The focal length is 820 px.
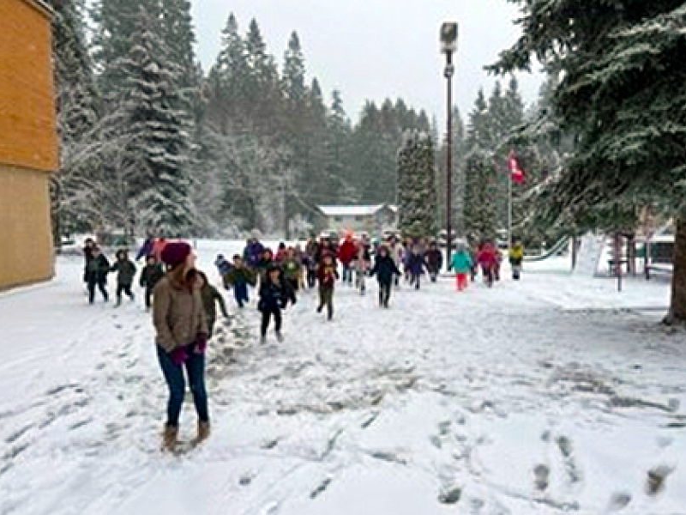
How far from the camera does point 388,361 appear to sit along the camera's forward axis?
11102mm

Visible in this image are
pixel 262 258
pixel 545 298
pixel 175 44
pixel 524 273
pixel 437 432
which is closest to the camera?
pixel 437 432

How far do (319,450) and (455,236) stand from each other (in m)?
61.8

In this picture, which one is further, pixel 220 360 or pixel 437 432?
pixel 220 360

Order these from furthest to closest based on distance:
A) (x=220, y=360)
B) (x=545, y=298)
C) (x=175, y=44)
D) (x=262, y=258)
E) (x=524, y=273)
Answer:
1. (x=175, y=44)
2. (x=524, y=273)
3. (x=545, y=298)
4. (x=262, y=258)
5. (x=220, y=360)

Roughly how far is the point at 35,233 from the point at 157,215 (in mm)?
19669

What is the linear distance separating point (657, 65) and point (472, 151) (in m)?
50.2

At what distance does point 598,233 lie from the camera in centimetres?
1467

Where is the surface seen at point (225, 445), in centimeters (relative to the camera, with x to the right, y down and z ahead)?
(-104, 168, 728)

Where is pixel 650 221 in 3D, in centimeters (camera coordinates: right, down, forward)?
(574, -68, 1527)

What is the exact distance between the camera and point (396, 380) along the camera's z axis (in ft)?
32.0

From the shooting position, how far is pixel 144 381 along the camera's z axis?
33.4 ft

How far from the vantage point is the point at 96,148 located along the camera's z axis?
39.1m

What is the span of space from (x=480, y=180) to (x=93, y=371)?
5053 centimetres

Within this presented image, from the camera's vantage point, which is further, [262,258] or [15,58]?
[15,58]

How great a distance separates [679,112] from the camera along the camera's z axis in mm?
11031

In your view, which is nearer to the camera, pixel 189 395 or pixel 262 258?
pixel 189 395

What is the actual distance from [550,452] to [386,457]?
4.62 feet

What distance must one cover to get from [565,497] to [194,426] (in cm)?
365

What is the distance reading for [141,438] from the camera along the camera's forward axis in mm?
7660

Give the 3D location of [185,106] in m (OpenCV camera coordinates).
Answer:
(-11.97, -11.51, 62.16)

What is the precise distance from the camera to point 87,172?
140 ft

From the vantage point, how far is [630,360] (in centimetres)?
1073
